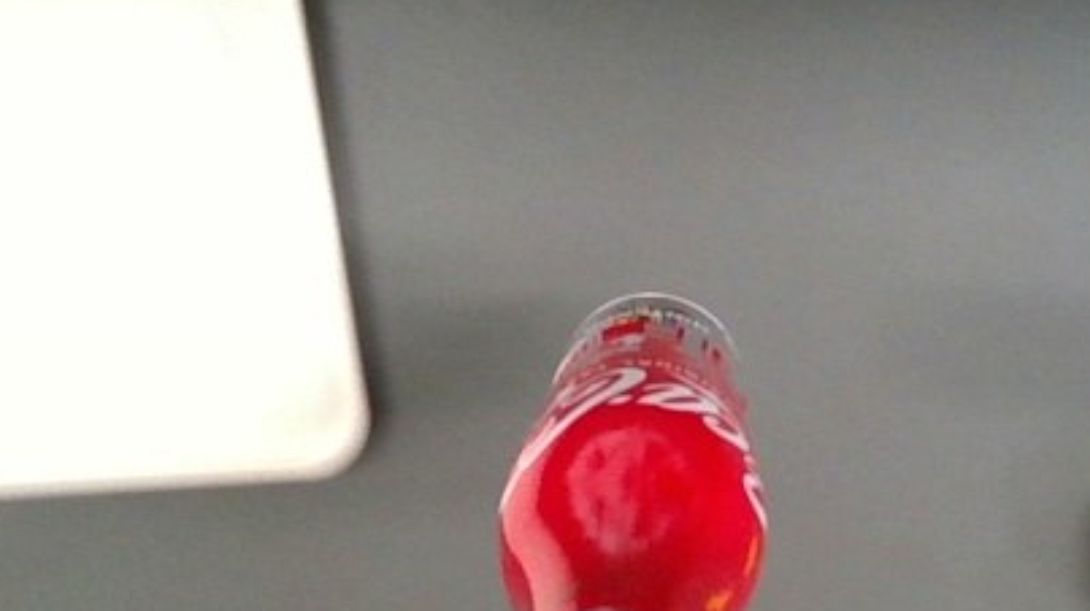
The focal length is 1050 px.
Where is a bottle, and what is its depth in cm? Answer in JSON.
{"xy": [631, 504], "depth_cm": 16.9}
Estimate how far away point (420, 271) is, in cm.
49.3
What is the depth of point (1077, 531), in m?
0.53
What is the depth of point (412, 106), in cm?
47.2
